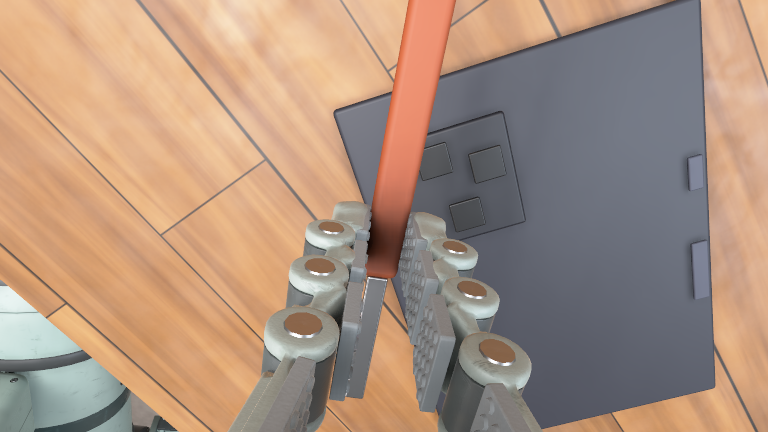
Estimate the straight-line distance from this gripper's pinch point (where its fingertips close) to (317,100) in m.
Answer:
0.233

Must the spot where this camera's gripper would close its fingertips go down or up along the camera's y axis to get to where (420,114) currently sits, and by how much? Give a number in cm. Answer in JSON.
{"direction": "up", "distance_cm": 4.7}

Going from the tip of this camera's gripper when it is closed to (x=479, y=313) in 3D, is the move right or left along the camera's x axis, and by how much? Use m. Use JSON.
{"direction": "right", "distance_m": 0.023}

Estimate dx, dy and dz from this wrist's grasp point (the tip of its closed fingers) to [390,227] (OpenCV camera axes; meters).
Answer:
(0.002, -0.010, 0.010)

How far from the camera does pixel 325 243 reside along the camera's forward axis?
128 millimetres

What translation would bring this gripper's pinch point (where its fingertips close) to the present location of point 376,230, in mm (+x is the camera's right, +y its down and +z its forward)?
(-3, -9, 10)

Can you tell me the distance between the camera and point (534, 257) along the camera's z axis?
39.6cm

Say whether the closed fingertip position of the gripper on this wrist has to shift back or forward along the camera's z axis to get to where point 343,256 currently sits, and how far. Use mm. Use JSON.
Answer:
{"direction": "back", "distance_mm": 28}

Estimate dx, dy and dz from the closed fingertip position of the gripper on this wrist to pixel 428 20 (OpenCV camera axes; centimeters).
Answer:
(1.3, -7.2, -1.5)

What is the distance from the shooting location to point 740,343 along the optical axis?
44.5cm

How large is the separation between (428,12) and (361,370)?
0.136 meters

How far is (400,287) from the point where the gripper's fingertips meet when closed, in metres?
0.262

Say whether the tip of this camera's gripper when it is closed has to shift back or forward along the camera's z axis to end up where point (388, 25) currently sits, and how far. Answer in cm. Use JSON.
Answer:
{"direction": "forward", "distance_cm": 18.2}

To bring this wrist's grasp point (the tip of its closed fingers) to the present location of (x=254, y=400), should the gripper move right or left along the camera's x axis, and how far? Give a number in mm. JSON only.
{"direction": "left", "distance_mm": 24}

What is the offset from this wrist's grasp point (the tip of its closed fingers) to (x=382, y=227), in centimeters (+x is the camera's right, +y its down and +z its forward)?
(-0.1, -1.0, 1.0)

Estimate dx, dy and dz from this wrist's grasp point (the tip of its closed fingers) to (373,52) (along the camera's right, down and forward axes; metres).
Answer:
(-0.009, -0.137, 0.189)

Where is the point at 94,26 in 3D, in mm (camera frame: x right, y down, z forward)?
(-212, -139, 328)

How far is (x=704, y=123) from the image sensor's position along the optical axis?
0.354 m
